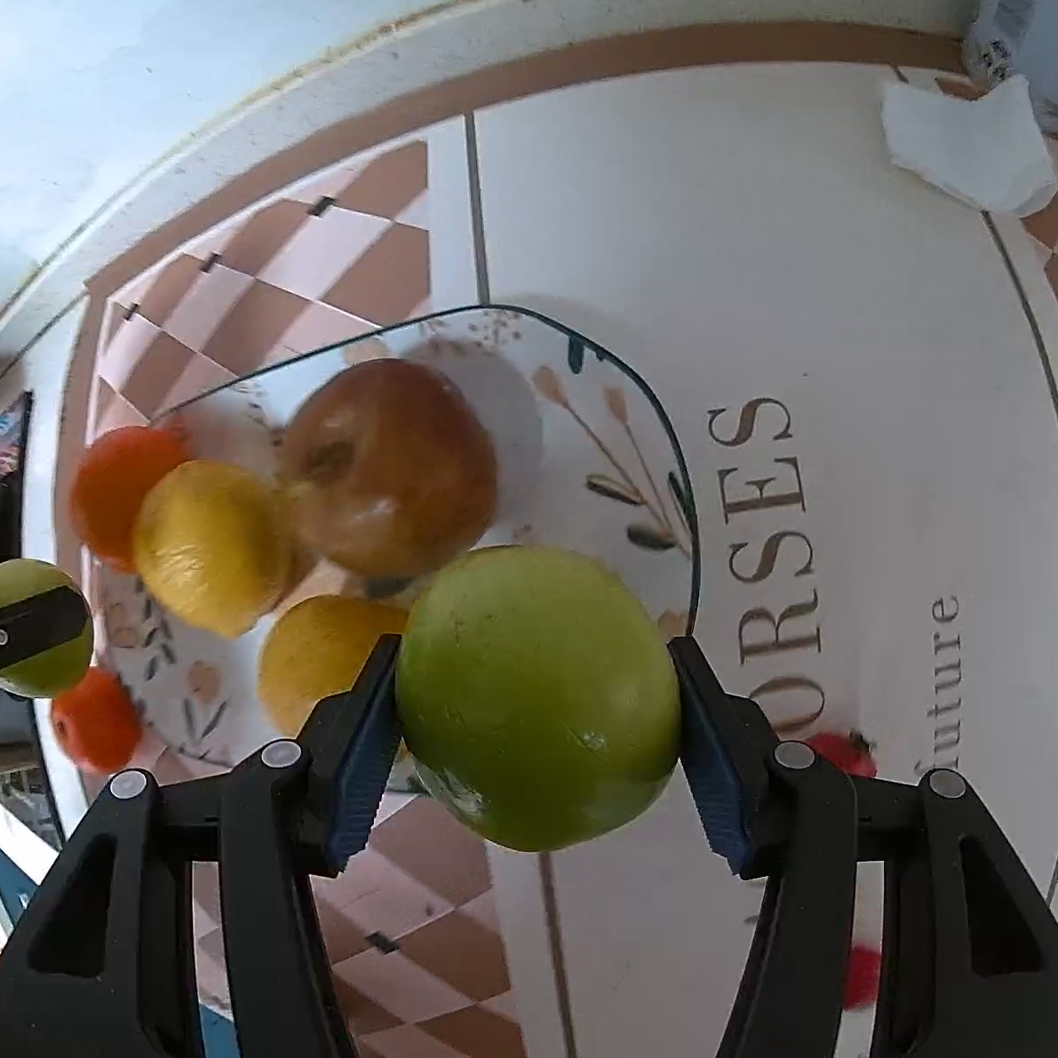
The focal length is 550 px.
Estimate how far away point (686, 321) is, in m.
0.183
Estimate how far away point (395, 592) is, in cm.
18.7
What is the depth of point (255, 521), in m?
0.158
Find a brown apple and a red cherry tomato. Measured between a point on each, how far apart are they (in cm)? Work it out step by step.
Brown apple: at (388, 458), depth ≈ 13.6 cm
Red cherry tomato: at (847, 751), depth ≈ 13.4 cm
Gap in the image plane ≈ 15.7 cm
Depth gap = 13.6 - 13.4 = 0.2 cm
Total distance = √(gap in the image plane² + depth gap²) = √(15.7² + 0.2²) = 15.7 cm
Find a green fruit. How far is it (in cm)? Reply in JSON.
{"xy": [536, 682], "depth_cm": 8.3}
